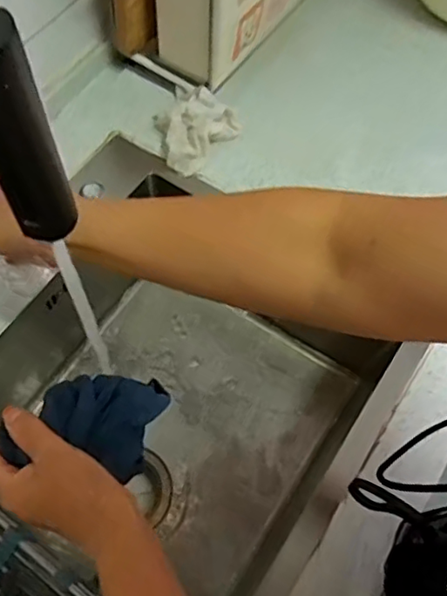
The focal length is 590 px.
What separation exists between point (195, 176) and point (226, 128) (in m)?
0.070

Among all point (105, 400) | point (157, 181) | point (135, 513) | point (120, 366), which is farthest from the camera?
point (120, 366)

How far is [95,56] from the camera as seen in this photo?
30.50 inches

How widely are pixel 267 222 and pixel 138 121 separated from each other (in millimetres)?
446

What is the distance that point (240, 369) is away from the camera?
814 mm

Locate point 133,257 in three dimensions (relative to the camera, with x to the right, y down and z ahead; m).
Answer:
(-0.064, -0.028, 0.409)

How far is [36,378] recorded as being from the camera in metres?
0.788

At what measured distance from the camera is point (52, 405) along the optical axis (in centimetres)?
41.2

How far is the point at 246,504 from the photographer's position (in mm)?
755

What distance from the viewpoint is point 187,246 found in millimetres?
387

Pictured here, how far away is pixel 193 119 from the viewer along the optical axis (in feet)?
2.360

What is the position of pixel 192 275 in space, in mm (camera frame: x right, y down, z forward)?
(-22, -15, 395)

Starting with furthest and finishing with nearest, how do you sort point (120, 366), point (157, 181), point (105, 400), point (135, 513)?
point (120, 366) > point (157, 181) > point (105, 400) > point (135, 513)

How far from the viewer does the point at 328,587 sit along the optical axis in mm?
519

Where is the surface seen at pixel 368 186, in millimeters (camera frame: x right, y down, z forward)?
(199, -154, 841)

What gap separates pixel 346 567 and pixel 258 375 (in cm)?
32.4

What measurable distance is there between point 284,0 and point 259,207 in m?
0.501

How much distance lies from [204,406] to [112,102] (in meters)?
0.413

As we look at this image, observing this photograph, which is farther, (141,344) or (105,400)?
(141,344)

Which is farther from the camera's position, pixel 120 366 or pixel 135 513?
pixel 120 366

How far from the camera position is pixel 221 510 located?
2.461ft

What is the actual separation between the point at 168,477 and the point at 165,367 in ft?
0.477

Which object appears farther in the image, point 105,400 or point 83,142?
point 83,142
